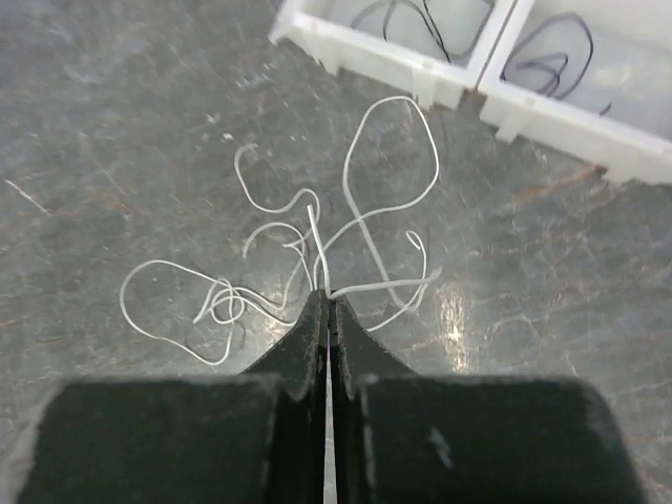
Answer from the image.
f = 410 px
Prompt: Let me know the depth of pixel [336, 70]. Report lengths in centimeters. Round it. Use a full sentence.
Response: From the lens, pixel [336, 70] is about 36 centimeters away.

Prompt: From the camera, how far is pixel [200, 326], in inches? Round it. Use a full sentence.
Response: Pixel [200, 326] sits 15 inches from the camera.

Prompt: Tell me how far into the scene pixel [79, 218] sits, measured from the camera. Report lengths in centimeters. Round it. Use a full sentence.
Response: Measured from the camera, pixel [79, 218] is 42 centimeters away.

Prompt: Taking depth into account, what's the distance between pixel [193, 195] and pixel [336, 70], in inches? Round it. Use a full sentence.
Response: A string stretched from pixel [193, 195] to pixel [336, 70] would measure 7 inches.

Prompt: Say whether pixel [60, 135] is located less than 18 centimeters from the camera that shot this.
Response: no

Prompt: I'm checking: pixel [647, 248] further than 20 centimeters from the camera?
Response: yes

